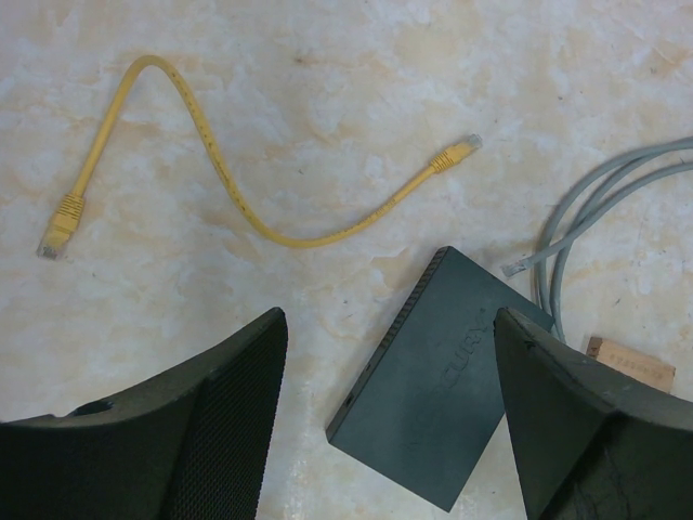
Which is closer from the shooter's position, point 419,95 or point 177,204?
point 177,204

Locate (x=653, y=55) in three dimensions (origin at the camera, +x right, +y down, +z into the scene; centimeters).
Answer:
(27.4, -18.3, 39.0)

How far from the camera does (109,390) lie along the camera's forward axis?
12.57 inches

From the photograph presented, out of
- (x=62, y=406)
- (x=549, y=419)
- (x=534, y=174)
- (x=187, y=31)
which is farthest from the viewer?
(x=534, y=174)

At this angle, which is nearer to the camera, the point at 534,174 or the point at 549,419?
the point at 549,419

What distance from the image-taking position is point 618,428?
6.7 cm

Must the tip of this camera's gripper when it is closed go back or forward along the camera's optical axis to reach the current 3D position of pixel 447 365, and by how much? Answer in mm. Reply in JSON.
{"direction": "forward", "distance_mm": 175}

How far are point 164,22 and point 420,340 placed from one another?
11.25 inches

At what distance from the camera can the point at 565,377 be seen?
0.089 metres

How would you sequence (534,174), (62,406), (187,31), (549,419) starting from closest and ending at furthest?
(549,419)
(62,406)
(187,31)
(534,174)

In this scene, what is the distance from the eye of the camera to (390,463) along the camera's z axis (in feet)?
1.031

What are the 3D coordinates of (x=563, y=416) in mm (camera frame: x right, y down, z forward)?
(43, 31, 88)

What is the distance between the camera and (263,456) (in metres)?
0.126

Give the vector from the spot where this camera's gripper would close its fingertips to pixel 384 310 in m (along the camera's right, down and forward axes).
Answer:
(0.015, 0.018, 0.197)

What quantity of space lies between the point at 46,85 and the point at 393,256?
260mm

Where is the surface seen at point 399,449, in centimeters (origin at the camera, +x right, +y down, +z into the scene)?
(3.6, 12.9, 31.5)

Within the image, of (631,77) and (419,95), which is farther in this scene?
(631,77)

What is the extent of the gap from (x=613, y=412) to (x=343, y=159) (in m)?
0.299

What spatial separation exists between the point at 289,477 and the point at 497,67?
35.0cm

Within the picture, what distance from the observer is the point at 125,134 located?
33.1cm

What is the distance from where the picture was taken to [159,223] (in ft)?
1.082

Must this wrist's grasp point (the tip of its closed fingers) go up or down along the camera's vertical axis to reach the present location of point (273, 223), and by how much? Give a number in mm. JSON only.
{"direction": "up", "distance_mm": 45}

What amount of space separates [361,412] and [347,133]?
199mm

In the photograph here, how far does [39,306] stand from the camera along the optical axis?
0.317 meters

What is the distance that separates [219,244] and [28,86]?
15.9 centimetres

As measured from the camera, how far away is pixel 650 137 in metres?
0.385

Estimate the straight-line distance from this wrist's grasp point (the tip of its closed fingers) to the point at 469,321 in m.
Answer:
0.195
